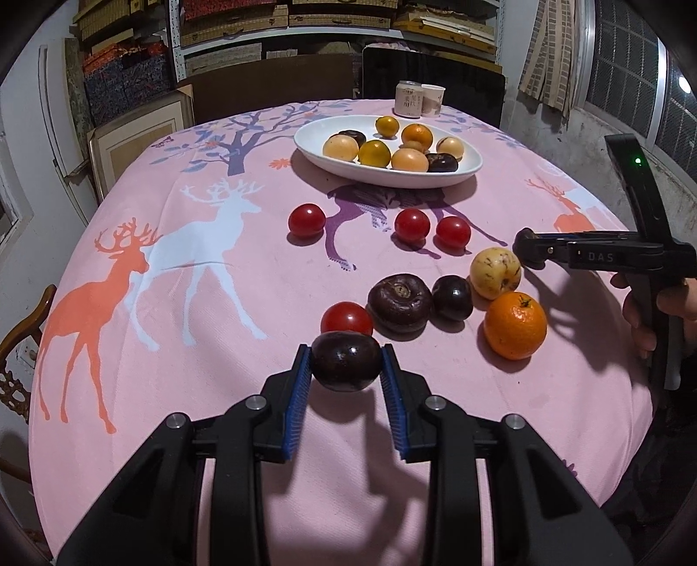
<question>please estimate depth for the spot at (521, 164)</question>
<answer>About 0.383 m.</answer>
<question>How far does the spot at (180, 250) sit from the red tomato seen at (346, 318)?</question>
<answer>About 0.174 m.</answer>
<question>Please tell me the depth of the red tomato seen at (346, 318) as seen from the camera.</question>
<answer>About 0.142 m.</answer>
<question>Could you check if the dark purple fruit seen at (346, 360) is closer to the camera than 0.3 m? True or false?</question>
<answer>True.</answer>
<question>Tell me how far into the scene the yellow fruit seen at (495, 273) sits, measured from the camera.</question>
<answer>About 0.166 m.</answer>
